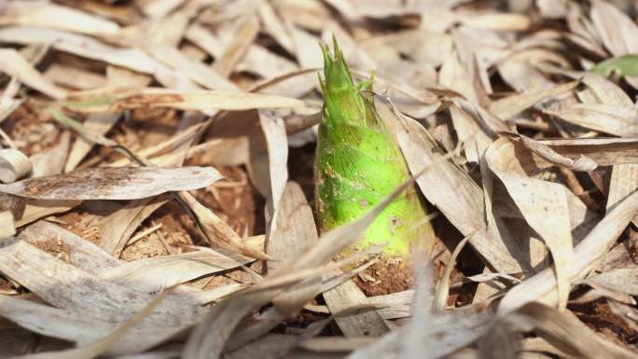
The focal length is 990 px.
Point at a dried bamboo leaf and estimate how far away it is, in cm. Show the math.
Location: (268, 286)
Opposite edges: (182, 353), (428, 169)
Size in the image = √((428 − 182)² + (353 − 169)²) = 307 px
True size ≈ 14.8 cm
Depth = focal length × true size ÷ size in the image = 990 × 14.8 ÷ 307 = 47.7 cm
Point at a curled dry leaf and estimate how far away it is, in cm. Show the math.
Location: (178, 101)
Opposite edges: (61, 103), (301, 101)
Size in the image = √((301 − 61)² + (103 − 101)²) = 240 px
True size ≈ 15.4 cm
Depth = focal length × true size ÷ size in the image = 990 × 15.4 ÷ 240 = 63.5 cm
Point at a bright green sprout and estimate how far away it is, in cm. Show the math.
Location: (362, 165)
Opposite edges: (323, 46), (394, 255)
Size in the image = √((394 − 323)² + (255 − 46)²) = 221 px
True size ≈ 11.8 cm
Depth = focal length × true size ÷ size in the image = 990 × 11.8 ÷ 221 = 52.9 cm
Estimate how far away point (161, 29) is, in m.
0.746
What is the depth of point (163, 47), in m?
0.723
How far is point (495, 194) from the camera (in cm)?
56.2
